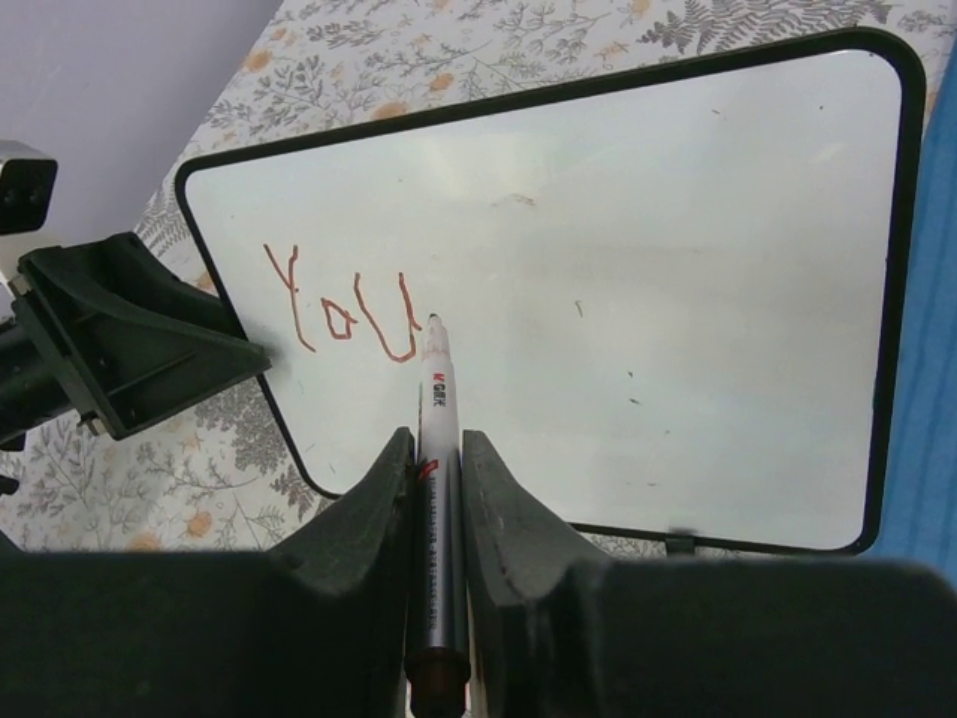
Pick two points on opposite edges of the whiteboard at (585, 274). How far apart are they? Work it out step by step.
Real size ≈ 29.6 cm
Edge pixels: (198, 238), (884, 303)
Size in the image = √((884 − 198)² + (303 − 238)²) = 689 px
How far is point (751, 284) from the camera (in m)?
0.23
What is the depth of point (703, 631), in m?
0.03
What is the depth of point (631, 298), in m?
0.25
